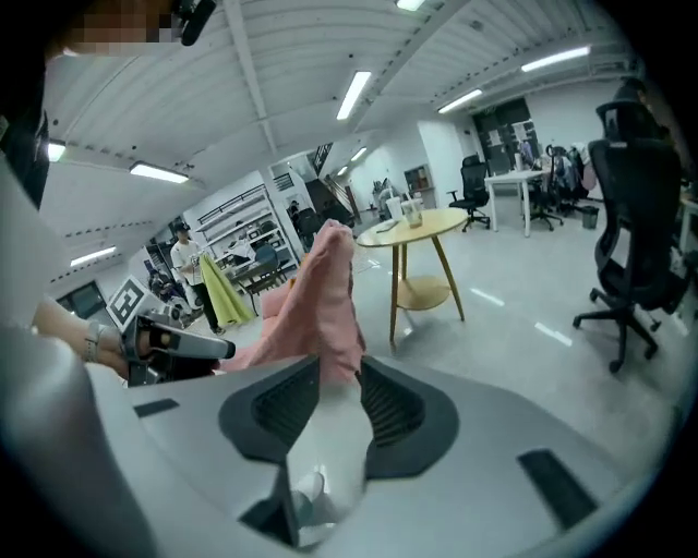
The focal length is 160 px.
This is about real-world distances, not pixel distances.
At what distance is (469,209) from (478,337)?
2.287 m

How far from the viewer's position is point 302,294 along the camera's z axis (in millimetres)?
389

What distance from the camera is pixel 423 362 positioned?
804mm

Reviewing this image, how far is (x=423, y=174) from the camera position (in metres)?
3.285

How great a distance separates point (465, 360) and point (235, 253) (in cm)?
403.6

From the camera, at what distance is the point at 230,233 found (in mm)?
3376

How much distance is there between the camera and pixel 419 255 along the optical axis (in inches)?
77.15

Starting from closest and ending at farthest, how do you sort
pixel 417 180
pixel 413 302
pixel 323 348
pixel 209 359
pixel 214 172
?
pixel 209 359 < pixel 323 348 < pixel 413 302 < pixel 214 172 < pixel 417 180

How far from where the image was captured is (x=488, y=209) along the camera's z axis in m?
2.232

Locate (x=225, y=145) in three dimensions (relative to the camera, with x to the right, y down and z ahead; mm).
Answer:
(-1985, -2264, 1971)

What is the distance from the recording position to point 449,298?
1144 mm

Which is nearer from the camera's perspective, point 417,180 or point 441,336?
point 441,336

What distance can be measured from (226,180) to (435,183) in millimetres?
4769

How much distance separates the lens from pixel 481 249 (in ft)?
5.082

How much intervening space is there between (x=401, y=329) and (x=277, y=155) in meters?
4.101

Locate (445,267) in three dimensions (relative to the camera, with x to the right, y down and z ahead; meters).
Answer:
(0.565, -0.062, 0.819)

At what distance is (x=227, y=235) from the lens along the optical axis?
11.087 feet

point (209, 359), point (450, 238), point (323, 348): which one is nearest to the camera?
point (209, 359)

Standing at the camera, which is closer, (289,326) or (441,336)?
(289,326)

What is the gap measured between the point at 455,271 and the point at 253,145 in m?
3.861

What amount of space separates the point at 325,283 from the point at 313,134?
4.098 meters

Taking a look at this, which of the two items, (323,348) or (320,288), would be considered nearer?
(320,288)

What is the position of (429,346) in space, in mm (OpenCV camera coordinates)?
(516, 401, 877)
